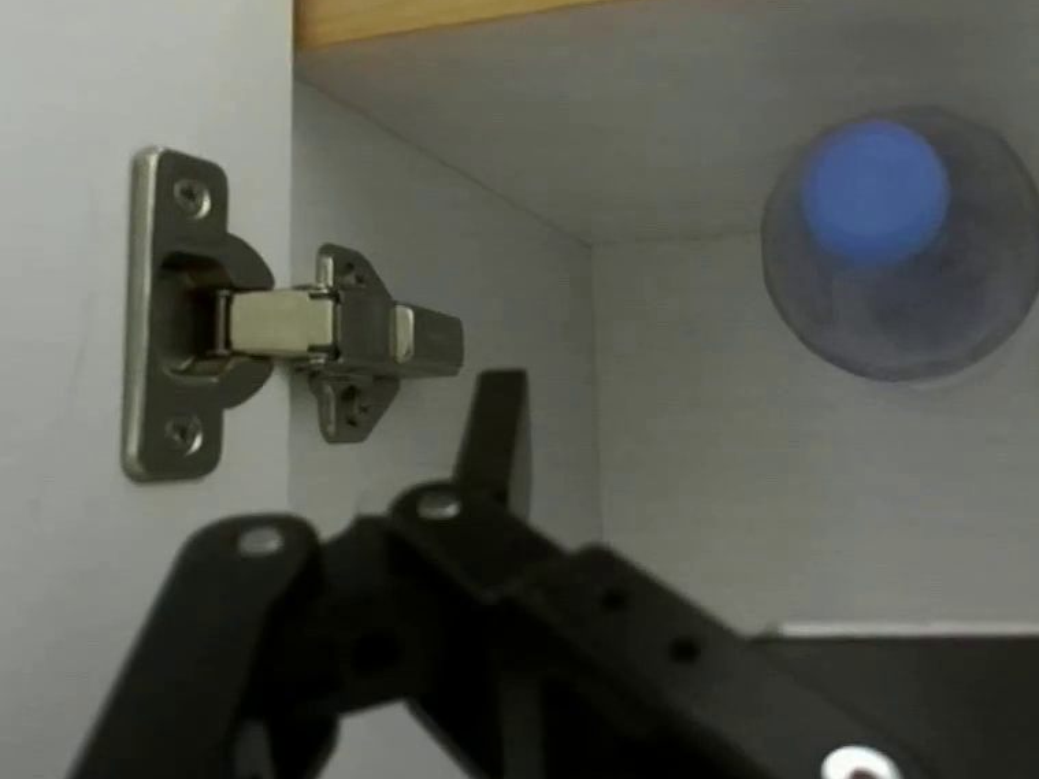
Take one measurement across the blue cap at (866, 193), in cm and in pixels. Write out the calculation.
Real size ≈ 3.1 cm
Edge pixels: (801, 193), (949, 193)
Apparent size = 949 - 801 = 148 px
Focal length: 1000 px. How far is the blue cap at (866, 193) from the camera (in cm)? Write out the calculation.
Distance = focal length * real size / apparent size = 1000 * 3.1 / 148 = 20.9 cm
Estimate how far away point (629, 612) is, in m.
0.09
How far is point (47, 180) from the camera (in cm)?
16.7
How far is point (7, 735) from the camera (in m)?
0.15
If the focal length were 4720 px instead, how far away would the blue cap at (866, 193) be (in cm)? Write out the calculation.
Distance = focal length * real size / apparent size = 4720 * 3.1 / 148 = 98.9 cm
